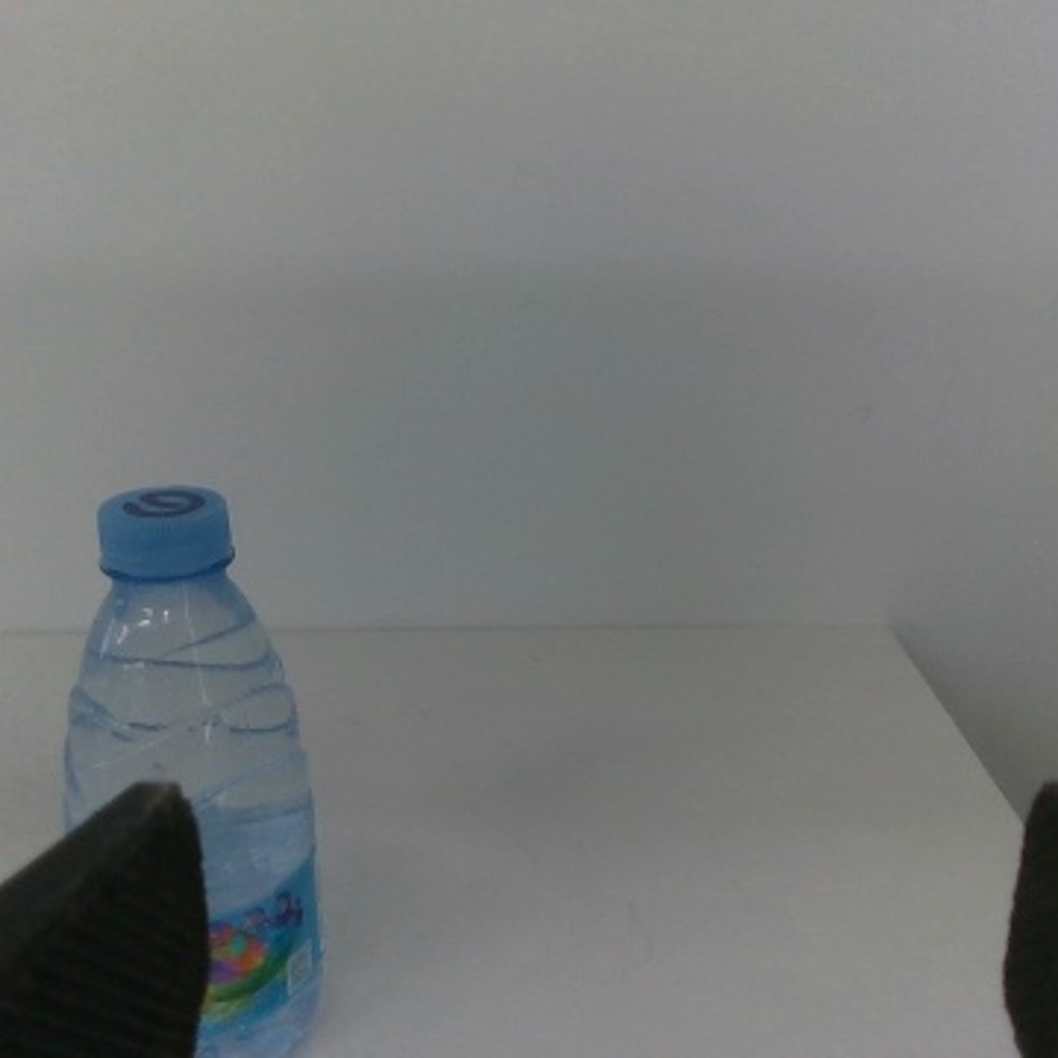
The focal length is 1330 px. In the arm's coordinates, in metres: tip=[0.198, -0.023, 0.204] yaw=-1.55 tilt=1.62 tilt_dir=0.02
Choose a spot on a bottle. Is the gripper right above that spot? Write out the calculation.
Bottle: pixel (183, 718)
Where the gripper would land: below the picture
Gap right in the picture: about -0.092 m
Gap up in the picture: about 0.191 m
Picture right, in the arm's axes = (cos(yaw), sin(yaw)) = (cos(-1.55), sin(-1.55)) = (0.021, -1.000)
Picture up, in the arm's axes = (-sin(yaw), cos(yaw)) = (1.000, 0.021)
Move = gap right * picture right + gap up * picture up = -0.092 * (0.021, -1.000) + 0.191 * (1.000, 0.021) = (0.189, 0.096) m
New position = tip + move = (0.198, -0.023) + (0.189, 0.096) = (0.387, 0.073) m
Distance to move = sqrt(0.189^2 + 0.096^2) = 0.212 m
Lined up (within 0.02 m)? 0.212 >= 0.02, so no
